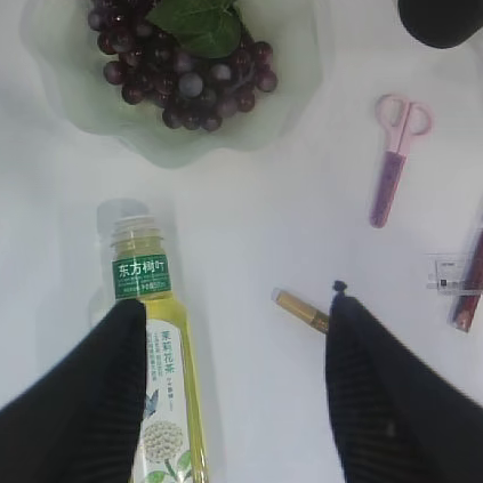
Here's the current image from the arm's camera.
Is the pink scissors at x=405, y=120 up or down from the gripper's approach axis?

Down.

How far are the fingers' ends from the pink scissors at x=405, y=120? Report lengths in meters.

0.432 meters.

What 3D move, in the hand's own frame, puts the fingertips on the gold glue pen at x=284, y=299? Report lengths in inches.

1.7 inches right; 6.9 inches down; 11.6 inches forward.

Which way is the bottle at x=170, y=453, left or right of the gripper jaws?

Left.

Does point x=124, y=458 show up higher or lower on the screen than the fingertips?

Lower.

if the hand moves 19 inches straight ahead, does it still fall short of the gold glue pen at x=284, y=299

No.

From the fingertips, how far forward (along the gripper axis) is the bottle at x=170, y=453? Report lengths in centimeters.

18.4 centimeters.

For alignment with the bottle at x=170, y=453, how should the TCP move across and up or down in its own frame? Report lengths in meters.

0.041 meters left; 0.223 meters down.

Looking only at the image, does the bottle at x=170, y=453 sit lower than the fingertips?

Yes.

